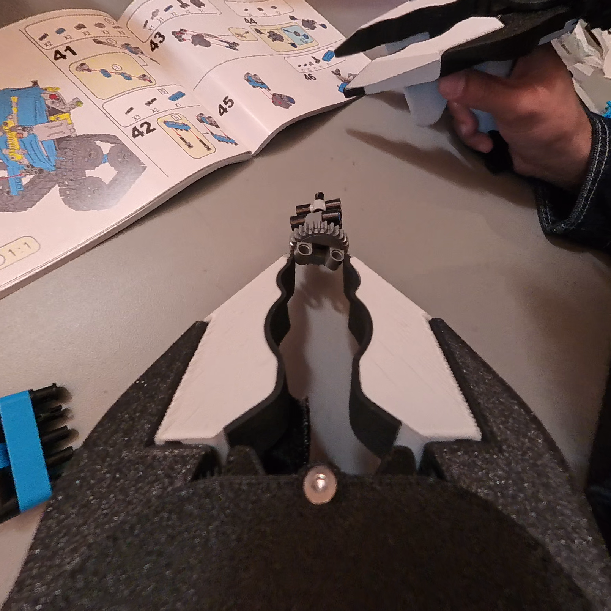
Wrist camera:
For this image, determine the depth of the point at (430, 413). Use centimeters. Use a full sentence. Along the camera's viewing axis, the point at (430, 413) is 6.7 cm out.
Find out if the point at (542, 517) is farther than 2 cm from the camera Yes
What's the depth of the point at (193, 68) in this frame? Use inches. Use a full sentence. Looking through the camera, the point at (193, 68) is about 7.7 in away.
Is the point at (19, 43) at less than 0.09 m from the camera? No
